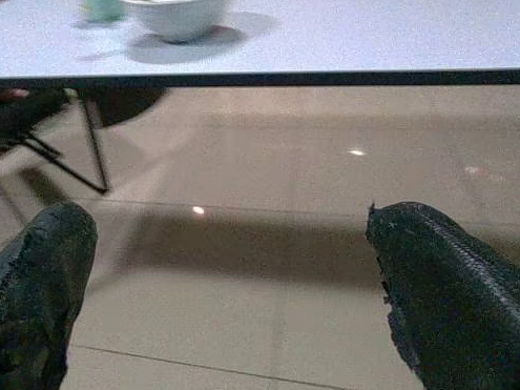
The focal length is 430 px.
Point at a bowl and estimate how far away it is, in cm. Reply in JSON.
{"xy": [190, 2], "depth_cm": 48.3}
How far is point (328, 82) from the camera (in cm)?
40.9
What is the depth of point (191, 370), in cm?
88.6
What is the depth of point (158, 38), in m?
0.568
